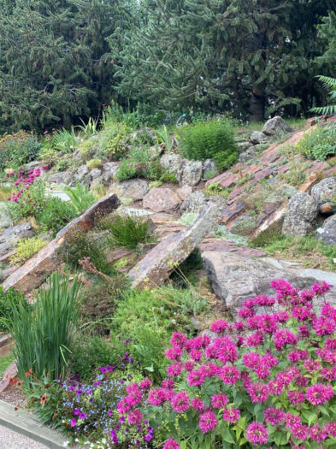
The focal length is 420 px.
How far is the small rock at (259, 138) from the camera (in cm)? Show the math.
Opposite edges: (249, 137), (269, 137)
Actual span ≈ 41.3 cm
Span in pixels = 269 - 249 = 20 px
Distance = focal length · actual span / span in pixels = 420 · 41.3 / 20 = 867.3 cm
